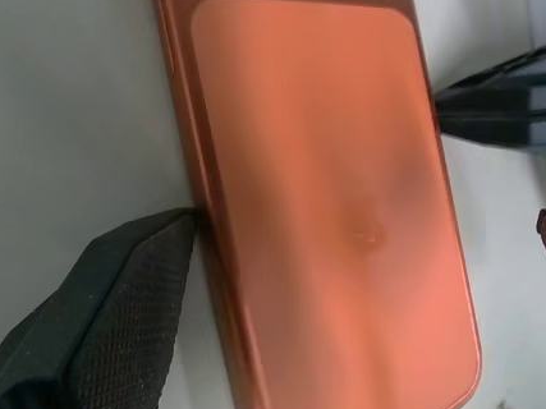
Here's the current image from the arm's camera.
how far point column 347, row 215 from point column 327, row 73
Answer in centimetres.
They're about 3.0 cm apart.
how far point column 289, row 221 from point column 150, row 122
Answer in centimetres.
They're about 3.3 cm apart.
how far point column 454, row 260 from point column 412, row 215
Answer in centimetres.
They're about 2.0 cm apart.
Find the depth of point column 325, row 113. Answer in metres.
Approximately 0.105 m.
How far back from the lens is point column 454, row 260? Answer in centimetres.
Around 12.6 cm.
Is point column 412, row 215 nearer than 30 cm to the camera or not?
yep
